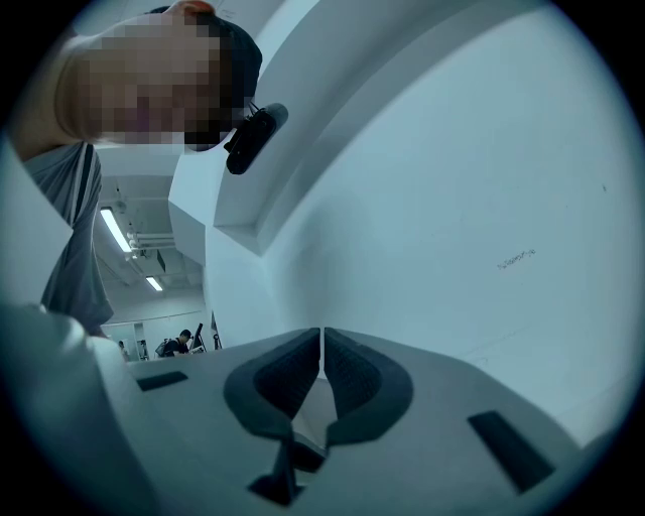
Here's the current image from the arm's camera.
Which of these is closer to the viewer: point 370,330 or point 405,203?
Point 405,203 is nearer.
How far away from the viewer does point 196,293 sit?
It's about 4.091 m away.
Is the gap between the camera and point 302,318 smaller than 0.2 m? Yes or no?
no
